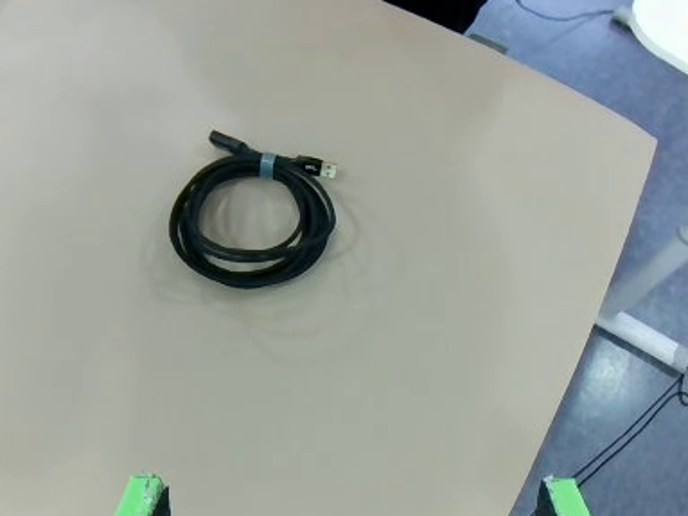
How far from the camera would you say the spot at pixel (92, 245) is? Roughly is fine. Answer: 515 mm
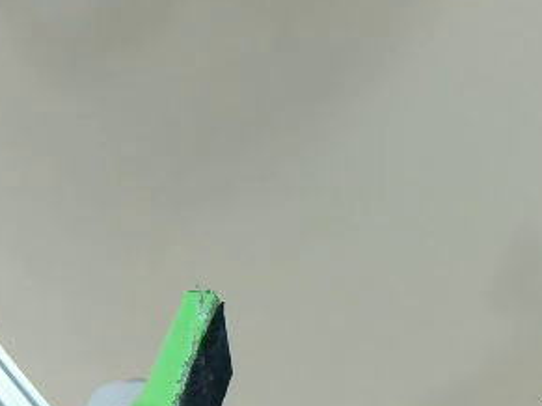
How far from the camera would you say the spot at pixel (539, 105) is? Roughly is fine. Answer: 461 mm
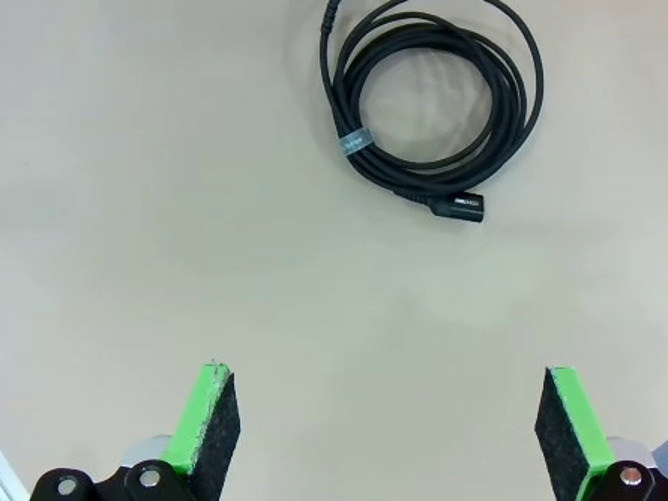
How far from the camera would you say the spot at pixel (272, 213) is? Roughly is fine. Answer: 323 mm
